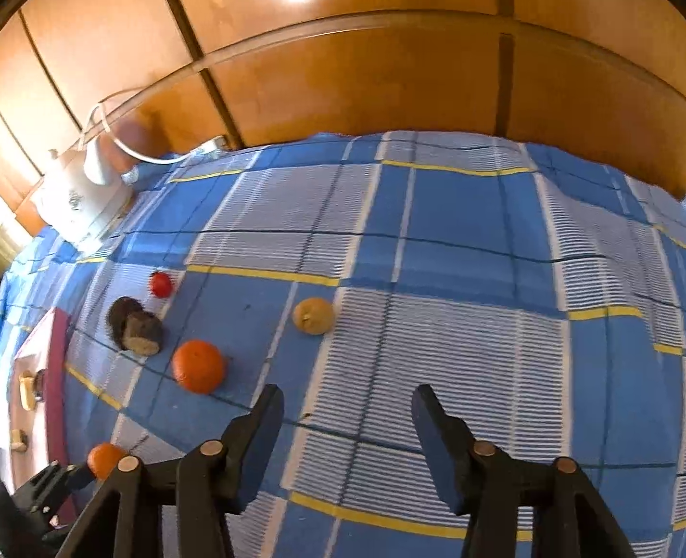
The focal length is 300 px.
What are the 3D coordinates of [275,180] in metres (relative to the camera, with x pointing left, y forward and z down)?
(0.077, 0.324, -0.115)

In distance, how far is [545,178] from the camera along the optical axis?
23.3 cm

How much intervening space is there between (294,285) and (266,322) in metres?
0.037

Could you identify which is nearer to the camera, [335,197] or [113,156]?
[335,197]

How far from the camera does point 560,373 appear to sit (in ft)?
0.498

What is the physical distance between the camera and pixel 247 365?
0.202 meters

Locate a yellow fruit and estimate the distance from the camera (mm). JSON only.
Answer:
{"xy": [313, 316], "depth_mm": 192}

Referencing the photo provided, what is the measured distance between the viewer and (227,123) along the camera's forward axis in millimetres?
393

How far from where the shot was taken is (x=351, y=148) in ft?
1.074

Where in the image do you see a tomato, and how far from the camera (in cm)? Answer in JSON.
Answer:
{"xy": [160, 283], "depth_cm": 24.8}

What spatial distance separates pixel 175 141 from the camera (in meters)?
0.425

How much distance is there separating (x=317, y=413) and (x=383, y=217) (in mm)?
169

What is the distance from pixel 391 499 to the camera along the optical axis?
0.132m

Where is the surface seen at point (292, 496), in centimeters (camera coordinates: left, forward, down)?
(3.1, 14.2, 13.0)

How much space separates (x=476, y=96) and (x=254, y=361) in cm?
37.1

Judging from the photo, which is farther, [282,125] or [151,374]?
[282,125]

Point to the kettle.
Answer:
[83, 206]

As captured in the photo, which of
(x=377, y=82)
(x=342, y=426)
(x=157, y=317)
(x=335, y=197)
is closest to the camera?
(x=342, y=426)

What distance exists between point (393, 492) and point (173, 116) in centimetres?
55.8

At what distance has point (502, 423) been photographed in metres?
0.144
